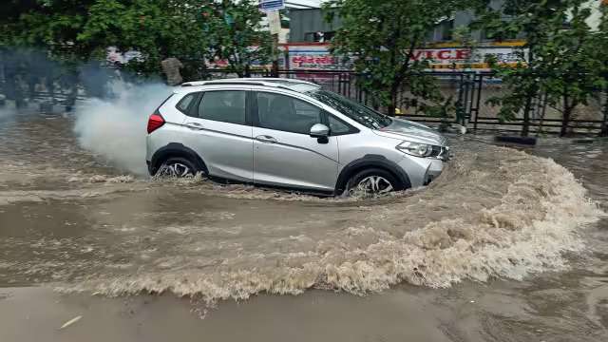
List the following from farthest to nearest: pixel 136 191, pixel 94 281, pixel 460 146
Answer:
pixel 460 146 > pixel 136 191 > pixel 94 281

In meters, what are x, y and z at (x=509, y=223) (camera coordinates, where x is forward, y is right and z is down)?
(4.54, 1.83, 0.47)

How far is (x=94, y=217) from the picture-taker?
16.9ft

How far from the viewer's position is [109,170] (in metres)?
7.54

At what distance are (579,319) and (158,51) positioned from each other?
408 inches

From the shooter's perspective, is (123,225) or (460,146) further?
(460,146)

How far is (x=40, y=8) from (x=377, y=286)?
11.3 m

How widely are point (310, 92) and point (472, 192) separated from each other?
7.52 ft

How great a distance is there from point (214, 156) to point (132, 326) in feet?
10.7

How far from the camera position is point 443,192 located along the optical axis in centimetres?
534

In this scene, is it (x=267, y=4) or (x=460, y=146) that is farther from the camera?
(x=267, y=4)

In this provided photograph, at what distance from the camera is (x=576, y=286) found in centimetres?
373

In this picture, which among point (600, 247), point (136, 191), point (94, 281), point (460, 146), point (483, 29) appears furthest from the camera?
point (483, 29)

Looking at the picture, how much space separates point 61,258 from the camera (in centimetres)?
414

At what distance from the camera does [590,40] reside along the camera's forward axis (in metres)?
9.19

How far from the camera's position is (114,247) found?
4336 millimetres

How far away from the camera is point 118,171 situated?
7488 millimetres

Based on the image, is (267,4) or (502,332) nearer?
(502,332)

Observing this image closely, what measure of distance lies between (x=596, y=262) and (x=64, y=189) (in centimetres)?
579

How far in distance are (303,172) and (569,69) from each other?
6.33 meters

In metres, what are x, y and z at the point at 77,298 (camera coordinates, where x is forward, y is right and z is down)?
(3.52, -1.56, 0.88)

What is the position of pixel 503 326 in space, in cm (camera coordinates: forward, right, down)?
(319, 125, 97)

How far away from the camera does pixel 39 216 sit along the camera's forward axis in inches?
205
